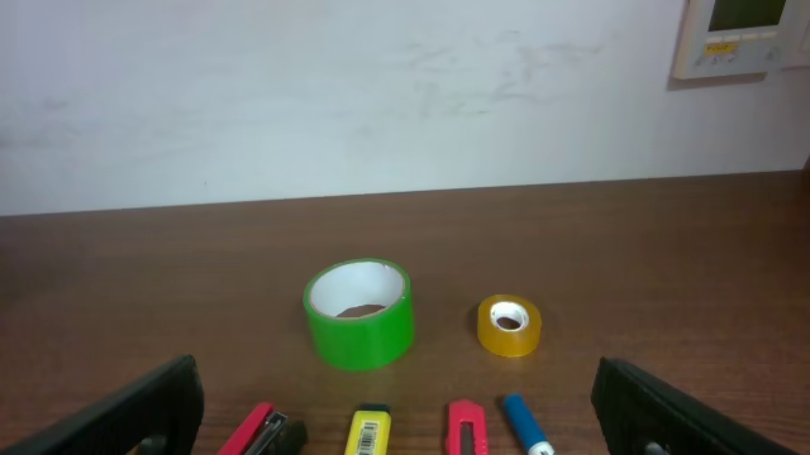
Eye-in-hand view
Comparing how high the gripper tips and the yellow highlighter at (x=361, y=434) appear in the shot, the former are higher.
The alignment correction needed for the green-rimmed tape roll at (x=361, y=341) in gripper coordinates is 0.032 m left and 0.140 m down.
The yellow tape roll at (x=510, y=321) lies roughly 0.284 m from the fingertips.
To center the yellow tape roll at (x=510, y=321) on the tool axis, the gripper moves 0.094 m right and 0.153 m down.
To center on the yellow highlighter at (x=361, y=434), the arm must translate left.
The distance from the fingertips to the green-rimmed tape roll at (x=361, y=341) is 0.228 m.
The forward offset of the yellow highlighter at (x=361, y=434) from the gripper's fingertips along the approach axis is 0.111 m.
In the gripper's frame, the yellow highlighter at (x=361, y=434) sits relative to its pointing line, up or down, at 0.159 m down.
